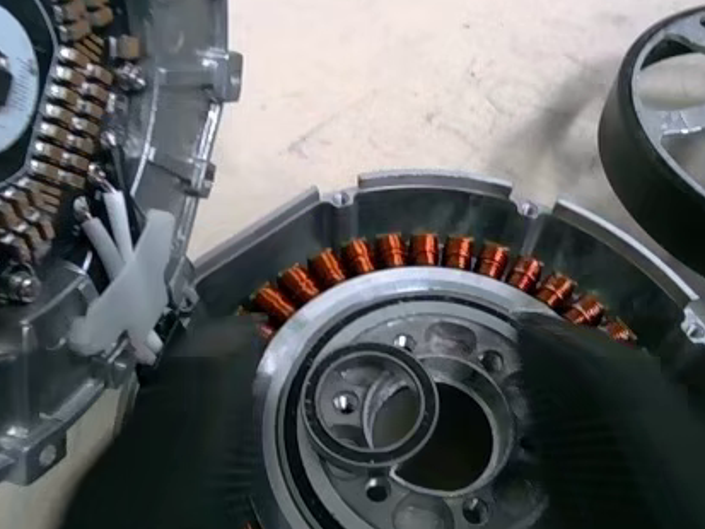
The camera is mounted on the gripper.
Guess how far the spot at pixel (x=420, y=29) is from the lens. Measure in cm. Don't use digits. Twenty-one centimetres
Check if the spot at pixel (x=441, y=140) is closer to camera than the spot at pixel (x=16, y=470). No
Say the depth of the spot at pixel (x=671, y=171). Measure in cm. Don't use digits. Fourteen centimetres
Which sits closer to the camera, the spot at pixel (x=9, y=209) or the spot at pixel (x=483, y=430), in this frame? The spot at pixel (x=9, y=209)
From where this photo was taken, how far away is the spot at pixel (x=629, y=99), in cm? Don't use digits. Fifteen centimetres
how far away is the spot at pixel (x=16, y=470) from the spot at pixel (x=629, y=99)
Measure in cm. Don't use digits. Fourteen centimetres
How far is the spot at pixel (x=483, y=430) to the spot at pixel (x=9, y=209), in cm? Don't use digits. Seven centimetres
